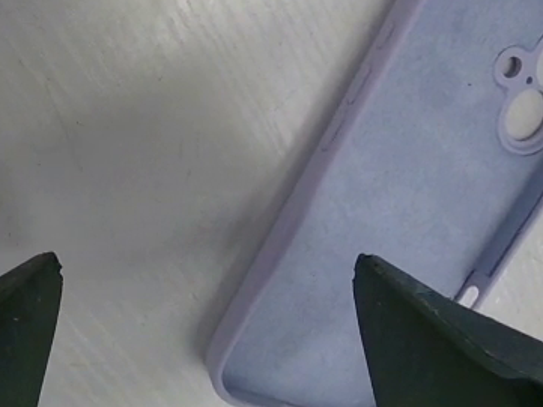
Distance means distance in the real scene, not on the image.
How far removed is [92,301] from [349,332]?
0.084m

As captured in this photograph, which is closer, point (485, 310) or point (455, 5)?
point (455, 5)

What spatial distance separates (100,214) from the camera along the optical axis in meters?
0.153

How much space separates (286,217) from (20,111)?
78mm

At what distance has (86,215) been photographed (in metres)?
0.152

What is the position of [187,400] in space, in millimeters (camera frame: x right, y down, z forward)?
(-27, 62, 184)

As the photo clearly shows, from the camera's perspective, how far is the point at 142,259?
6.37 inches

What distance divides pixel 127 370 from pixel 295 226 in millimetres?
66

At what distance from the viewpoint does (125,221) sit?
0.156m

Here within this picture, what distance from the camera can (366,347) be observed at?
0.144 m

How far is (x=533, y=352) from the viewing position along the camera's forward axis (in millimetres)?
90

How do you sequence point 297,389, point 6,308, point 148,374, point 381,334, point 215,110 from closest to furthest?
point 6,308
point 381,334
point 215,110
point 148,374
point 297,389

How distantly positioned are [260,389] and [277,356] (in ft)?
0.043

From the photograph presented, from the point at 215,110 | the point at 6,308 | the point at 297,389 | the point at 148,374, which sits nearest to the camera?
the point at 6,308

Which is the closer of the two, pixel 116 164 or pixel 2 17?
pixel 2 17

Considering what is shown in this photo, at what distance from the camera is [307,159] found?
0.550ft

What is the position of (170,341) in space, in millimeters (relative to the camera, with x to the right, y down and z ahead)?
(-30, 41, 174)

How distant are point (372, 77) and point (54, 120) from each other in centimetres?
8.5

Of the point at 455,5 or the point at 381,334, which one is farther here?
the point at 455,5

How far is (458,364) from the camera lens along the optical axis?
0.300 feet

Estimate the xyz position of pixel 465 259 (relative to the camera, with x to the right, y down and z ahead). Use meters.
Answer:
(0.063, 0.018, 0.200)

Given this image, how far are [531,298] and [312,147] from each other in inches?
4.21

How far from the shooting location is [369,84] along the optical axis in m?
0.165
